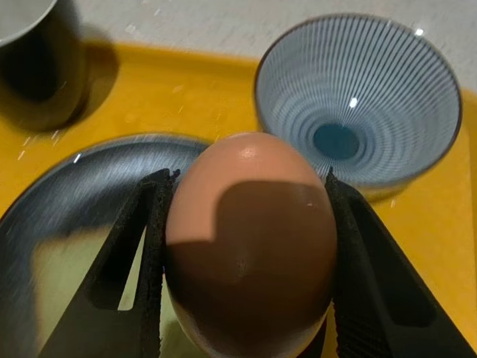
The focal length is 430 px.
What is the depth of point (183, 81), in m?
0.31
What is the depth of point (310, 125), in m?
0.28
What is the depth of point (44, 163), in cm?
28.9
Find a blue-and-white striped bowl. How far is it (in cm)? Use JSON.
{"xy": [356, 86], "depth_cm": 26.7}
